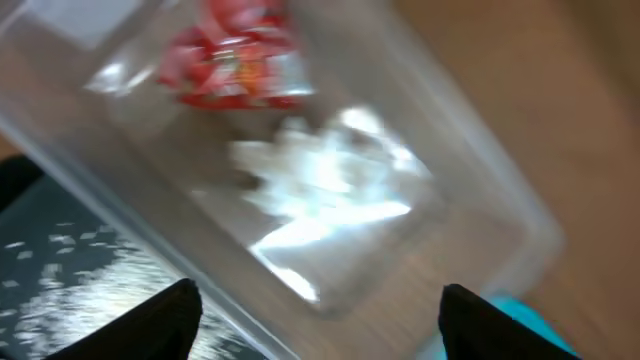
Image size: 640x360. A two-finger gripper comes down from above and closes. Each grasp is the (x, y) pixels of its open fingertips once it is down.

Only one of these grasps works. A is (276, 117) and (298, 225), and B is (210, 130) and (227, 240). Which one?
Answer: A

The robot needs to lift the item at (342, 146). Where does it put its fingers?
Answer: [[303, 113], [311, 224]]

